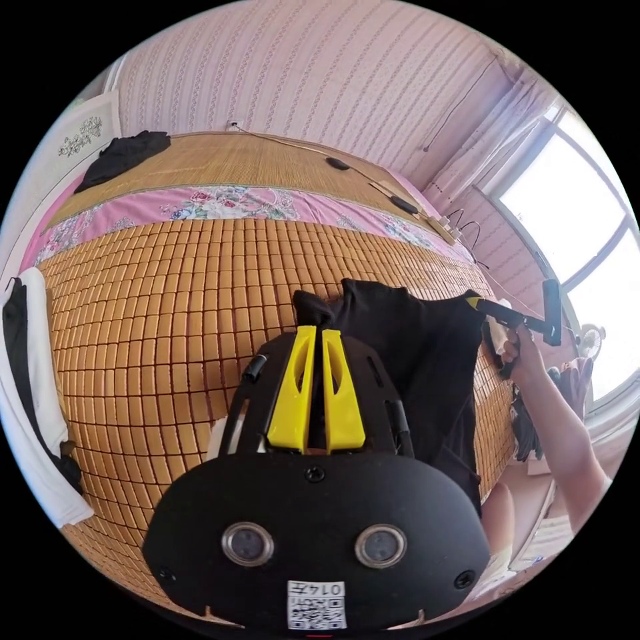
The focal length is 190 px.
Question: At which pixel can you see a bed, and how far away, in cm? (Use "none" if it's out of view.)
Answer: (167, 320), 22.9cm

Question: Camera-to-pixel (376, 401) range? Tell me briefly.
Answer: That's 7.4cm.

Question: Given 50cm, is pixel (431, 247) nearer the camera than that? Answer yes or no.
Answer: no

